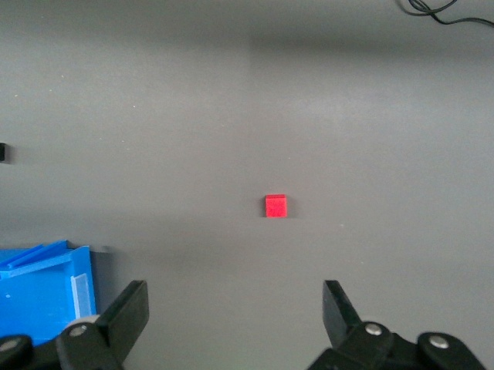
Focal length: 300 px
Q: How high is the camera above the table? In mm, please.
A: 570
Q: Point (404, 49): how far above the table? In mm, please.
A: 0
